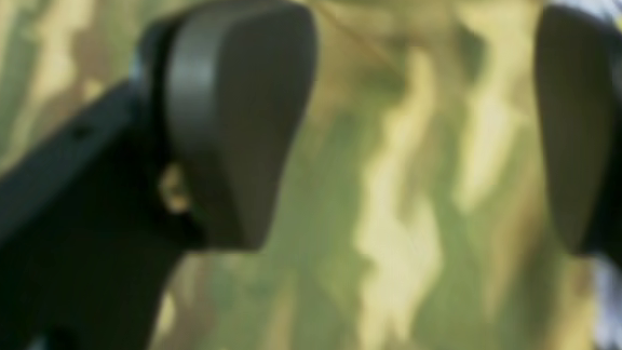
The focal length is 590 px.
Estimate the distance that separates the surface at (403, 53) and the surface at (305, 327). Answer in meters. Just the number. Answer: 0.092
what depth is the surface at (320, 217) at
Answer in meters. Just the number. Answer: 0.195
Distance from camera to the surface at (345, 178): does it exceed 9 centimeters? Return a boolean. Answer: True
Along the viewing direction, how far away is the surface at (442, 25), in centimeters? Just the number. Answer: 17.7
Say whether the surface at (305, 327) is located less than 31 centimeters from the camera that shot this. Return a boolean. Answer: True
